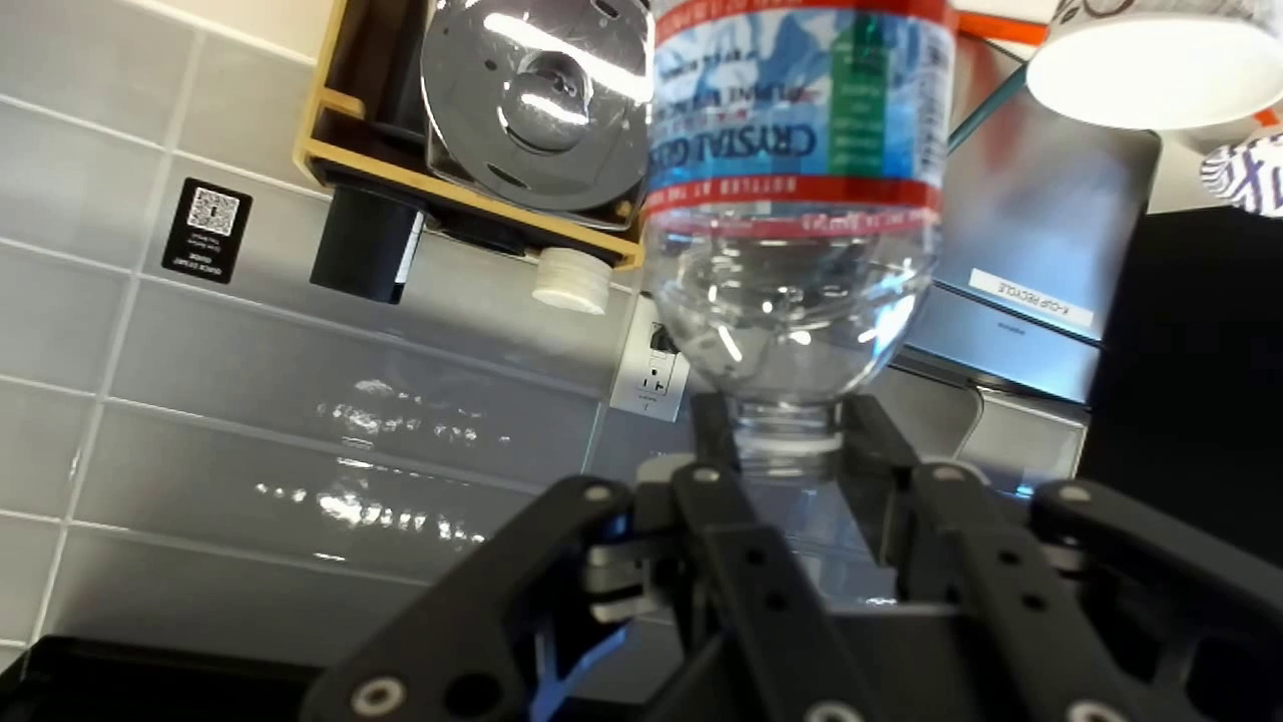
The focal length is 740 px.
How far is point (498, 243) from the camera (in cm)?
58.1
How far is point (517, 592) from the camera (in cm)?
9.6
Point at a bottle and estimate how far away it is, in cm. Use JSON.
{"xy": [804, 83], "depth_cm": 13.9}
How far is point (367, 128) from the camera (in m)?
0.51
